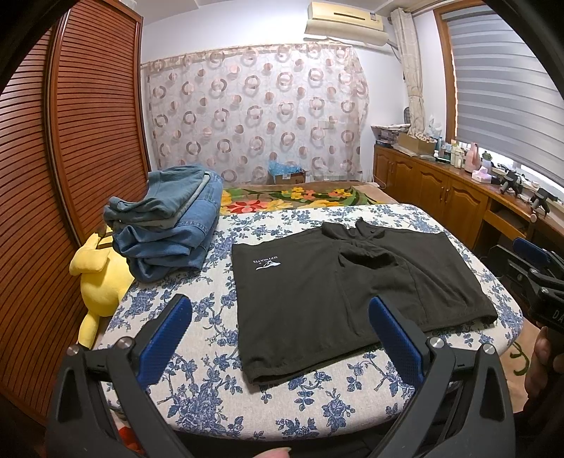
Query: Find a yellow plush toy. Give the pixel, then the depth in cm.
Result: (102,278), 32.4 cm
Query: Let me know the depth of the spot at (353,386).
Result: Roughly 16.9 cm from the viewpoint.
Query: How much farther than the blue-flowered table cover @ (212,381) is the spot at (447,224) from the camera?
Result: Looks like 87.0 cm.
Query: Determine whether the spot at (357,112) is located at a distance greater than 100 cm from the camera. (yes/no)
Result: Yes
